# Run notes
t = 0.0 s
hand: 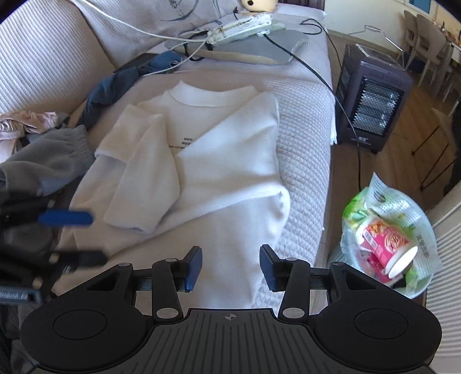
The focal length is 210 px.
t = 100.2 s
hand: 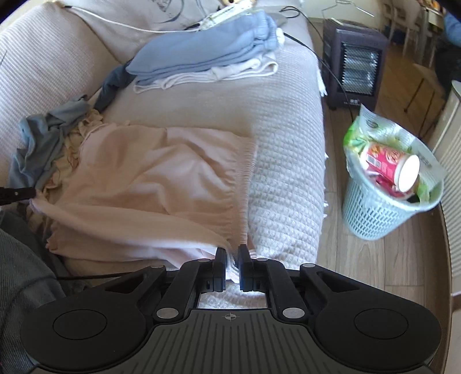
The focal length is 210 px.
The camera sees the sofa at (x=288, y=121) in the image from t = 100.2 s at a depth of 299 millimetres.
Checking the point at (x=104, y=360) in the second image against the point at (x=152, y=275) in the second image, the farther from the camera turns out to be the point at (x=152, y=275) in the second image.
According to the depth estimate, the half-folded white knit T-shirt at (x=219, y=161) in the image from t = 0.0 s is 269 millimetres from the camera.
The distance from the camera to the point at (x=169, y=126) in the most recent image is 334 millimetres.
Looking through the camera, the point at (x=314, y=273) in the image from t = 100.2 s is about 80 millimetres away.
